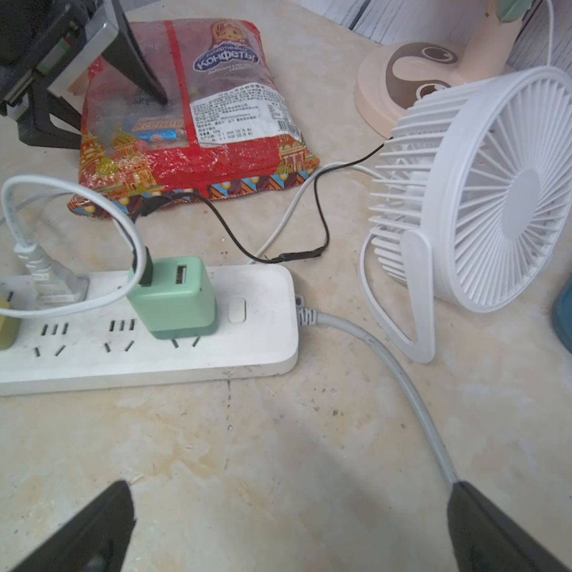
Input: To centre the power strip at pixel <137, 358>, which direction would be productive to pan, left or right?
Output: left
Input: Tapping the small white fan at pixel <499, 199> on its right edge sends it which way, away from the centre or toward the centre of the image?
Output: toward the centre
Input: If the gripper drifted off the green adapter at pixel <172, 301> and ended up over the white plug at pixel <53, 288>, which way did it drift, right or left?
Output: left
Input: To set a cup at the far left of the pair in the image, next to which object should it go, the green adapter at pixel <172, 301> or the small white fan at pixel <499, 199>?
Output: the green adapter
